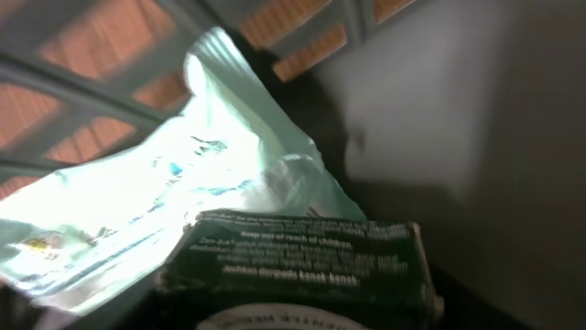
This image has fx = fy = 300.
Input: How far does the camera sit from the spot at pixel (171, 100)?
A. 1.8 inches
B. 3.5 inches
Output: B.
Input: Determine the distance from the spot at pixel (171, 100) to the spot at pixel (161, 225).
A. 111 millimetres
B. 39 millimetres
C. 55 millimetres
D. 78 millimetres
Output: B.
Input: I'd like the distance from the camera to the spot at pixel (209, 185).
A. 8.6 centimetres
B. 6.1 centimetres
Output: A.
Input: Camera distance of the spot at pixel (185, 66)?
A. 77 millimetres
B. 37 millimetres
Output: A.
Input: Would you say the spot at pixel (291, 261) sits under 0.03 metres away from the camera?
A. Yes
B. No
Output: B.
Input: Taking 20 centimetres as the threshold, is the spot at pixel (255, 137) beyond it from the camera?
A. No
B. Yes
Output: A.
